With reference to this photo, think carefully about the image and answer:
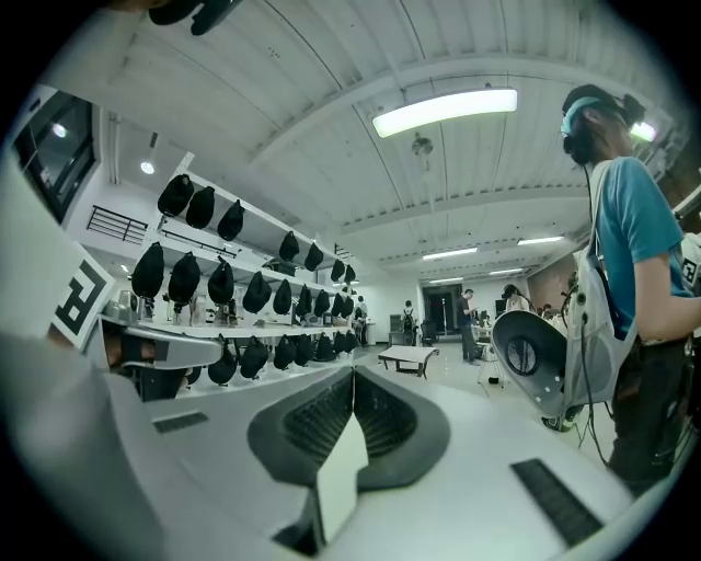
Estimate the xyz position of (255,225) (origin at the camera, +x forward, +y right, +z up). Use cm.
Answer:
(118.1, -78.9, 47.6)

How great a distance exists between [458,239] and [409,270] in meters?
1.67

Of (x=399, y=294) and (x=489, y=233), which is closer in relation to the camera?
(x=489, y=233)

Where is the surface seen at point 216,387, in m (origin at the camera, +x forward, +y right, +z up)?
(0.746, -0.845, -0.634)

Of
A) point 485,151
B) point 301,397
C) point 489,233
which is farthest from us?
point 489,233

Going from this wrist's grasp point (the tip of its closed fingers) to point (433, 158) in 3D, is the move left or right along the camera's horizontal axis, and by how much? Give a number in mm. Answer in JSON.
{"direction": "right", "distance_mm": 967}

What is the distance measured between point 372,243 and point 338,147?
99.52 inches

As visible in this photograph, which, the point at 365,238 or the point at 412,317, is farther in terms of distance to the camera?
the point at 412,317

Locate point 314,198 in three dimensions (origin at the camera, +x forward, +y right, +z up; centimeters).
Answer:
(238.6, -60.7, 133.3)

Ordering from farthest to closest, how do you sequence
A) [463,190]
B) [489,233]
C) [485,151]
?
[489,233] > [463,190] > [485,151]

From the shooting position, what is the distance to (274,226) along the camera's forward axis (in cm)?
122.6

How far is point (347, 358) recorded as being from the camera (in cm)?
198.2

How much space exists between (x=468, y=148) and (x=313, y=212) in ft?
7.80

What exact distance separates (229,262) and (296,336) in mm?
790

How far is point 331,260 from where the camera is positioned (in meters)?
1.98

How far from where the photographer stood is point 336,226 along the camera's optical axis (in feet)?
10.10

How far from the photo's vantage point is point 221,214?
999 mm

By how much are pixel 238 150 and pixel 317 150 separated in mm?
909

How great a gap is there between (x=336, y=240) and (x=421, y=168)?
199.5cm

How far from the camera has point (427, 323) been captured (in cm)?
481.3

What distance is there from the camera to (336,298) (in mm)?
1826

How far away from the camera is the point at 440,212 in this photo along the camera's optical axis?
7.595 feet

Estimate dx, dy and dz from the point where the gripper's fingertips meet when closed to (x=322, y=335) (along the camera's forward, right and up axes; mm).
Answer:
(1422, -291, -440)

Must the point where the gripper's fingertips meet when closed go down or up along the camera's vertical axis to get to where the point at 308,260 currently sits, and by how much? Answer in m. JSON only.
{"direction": "up", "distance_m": 0.274}

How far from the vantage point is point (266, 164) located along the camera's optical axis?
161.7 centimetres

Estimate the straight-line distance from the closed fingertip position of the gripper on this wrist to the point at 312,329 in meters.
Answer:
1.44

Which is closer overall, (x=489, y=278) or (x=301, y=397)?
(x=301, y=397)
